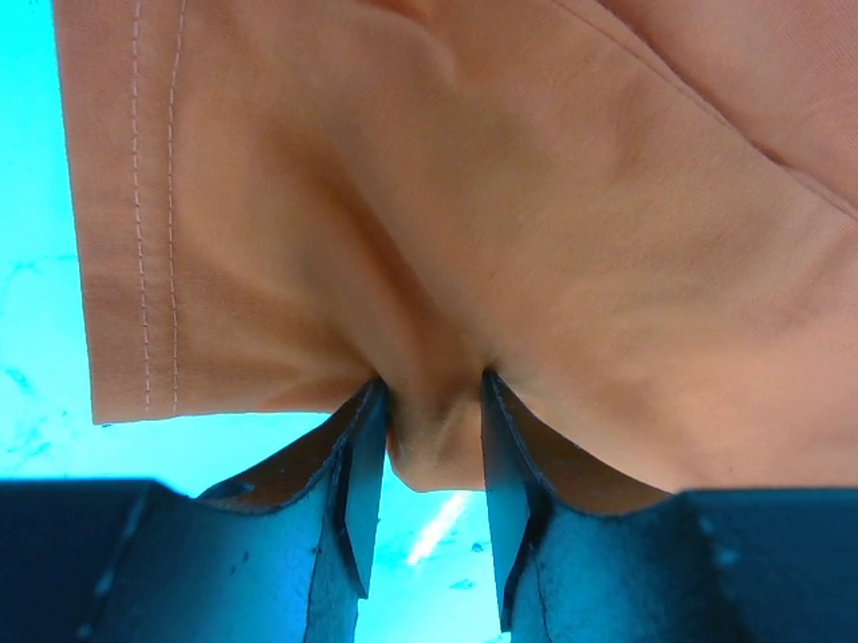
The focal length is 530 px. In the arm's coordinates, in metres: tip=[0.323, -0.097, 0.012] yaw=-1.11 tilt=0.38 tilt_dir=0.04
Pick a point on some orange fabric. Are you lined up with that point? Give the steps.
Orange fabric: pixel (591, 200)
Going straight down, the gripper lands at: (430, 389)
Error right in the picture ≈ 0.040 m
Error up in the picture ≈ 0.053 m
Picture right, in the arm's axes = (cos(yaw), sin(yaw)) = (cos(-1.11), sin(-1.11)) = (0.445, -0.896)
Picture up, in the arm's axes = (-sin(yaw), cos(yaw)) = (0.896, 0.445)
Move = error right × picture right + error up × picture up = 0.040 × (0.445, -0.896) + 0.053 × (0.896, 0.445) = (0.065, -0.012) m
Goal = tip + move = (0.323, -0.097) + (0.065, -0.012) = (0.388, -0.109) m
Distance to move = √(0.065² + (-0.012)²) = 0.066 m
Lined up (within 0.02 m)? 0.066 ≥ 0.02, so no
